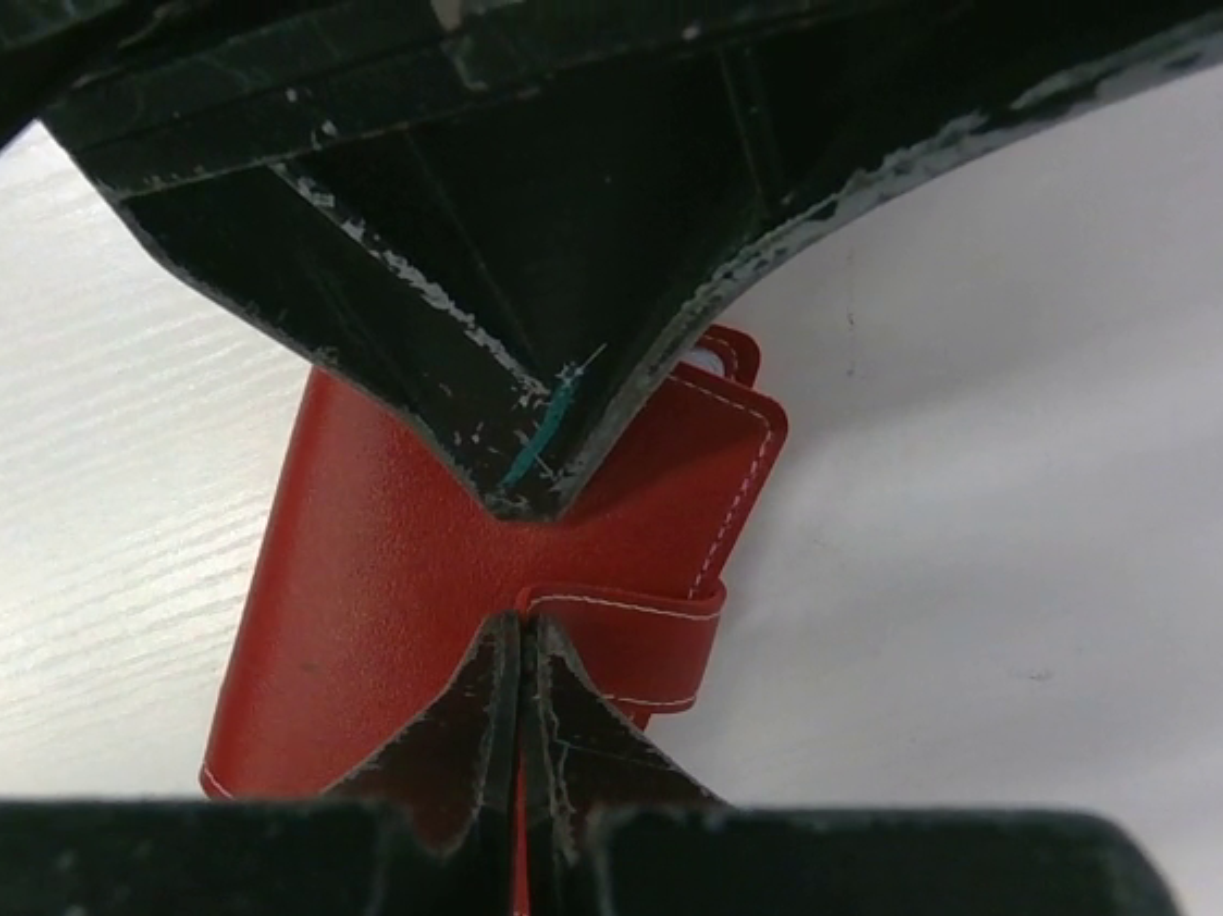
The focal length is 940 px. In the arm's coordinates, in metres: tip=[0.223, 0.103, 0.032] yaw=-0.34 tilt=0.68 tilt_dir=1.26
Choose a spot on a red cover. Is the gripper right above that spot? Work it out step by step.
Red cover: pixel (377, 566)
Going straight down, the gripper lands at: (525, 584)
Error right in the picture ~ -0.025 m
Error up in the picture ~ 0.008 m
Picture right, in the arm's axes = (cos(yaw), sin(yaw)) = (cos(-0.34), sin(-0.34)) = (0.943, -0.333)
Picture up, in the arm's axes = (-sin(yaw), cos(yaw)) = (0.333, 0.943)
Move = error right * picture right + error up * picture up = -0.025 * (0.943, -0.333) + 0.008 * (0.333, 0.943) = (-0.021, 0.016) m
New position = tip + move = (0.223, 0.103) + (-0.021, 0.016) = (0.202, 0.119) m
Length of the move = sqrt((-0.021)**2 + 0.016**2) = 0.026 m
Lined up (within 0.02 m)? 0.026 >= 0.02, so no
